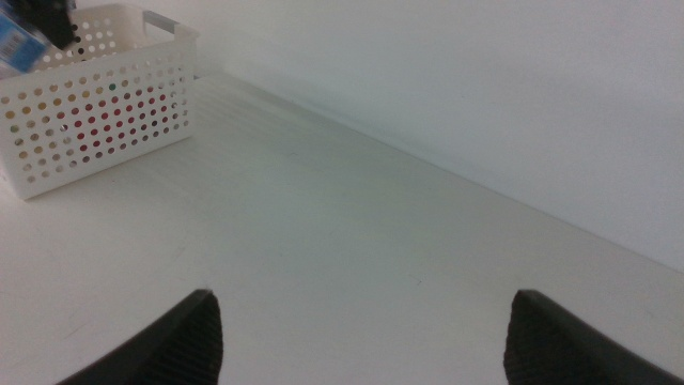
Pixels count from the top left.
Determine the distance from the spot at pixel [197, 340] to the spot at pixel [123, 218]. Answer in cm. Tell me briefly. Best guess: 49.4cm.
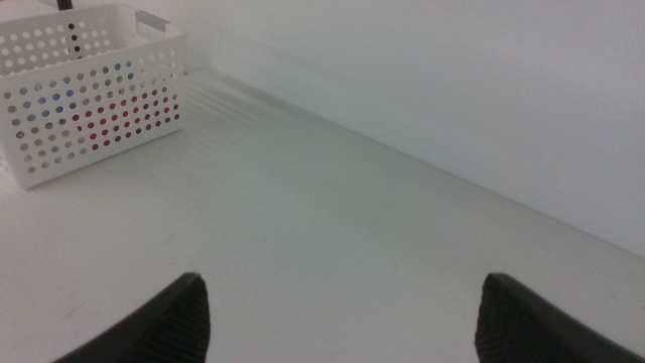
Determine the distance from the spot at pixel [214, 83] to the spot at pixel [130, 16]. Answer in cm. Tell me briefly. Best guess: 17.5cm.
